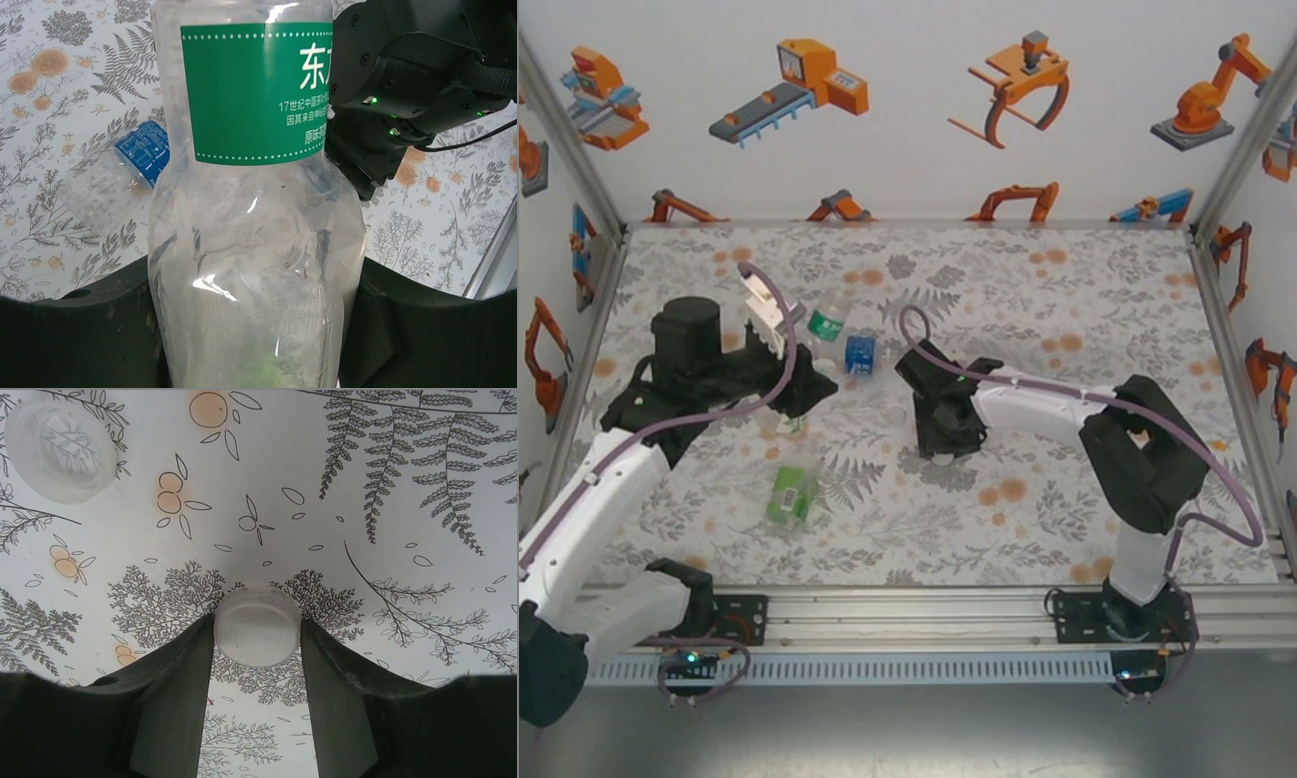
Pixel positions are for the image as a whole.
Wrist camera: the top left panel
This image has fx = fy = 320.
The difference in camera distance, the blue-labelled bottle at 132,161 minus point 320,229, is 230 mm.
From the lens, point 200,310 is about 78 mm away.
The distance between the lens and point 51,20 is 417 mm.
